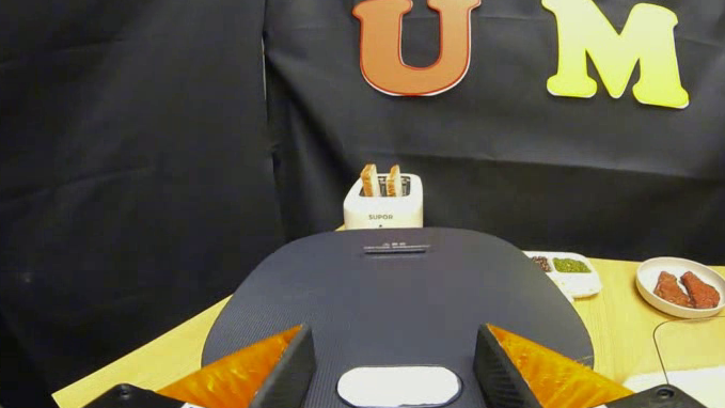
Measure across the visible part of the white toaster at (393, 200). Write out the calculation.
True span: about 11.3 cm
Opposite edges: (344, 202), (423, 200)
Apparent span = sqrt((423 - 344)^2 + (202 - 200)^2) = 79 px
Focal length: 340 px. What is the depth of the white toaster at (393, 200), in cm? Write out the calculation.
Depth = focal length * true span / apparent span = 340 * 11.3 / 79 = 48.6 cm
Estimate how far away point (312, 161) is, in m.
0.83
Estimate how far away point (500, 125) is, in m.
0.68
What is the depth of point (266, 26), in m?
0.74
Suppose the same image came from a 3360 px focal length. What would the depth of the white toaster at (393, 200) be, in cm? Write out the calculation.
Depth = focal length * true span / apparent span = 3360 * 11.3 / 79 = 480.6 cm
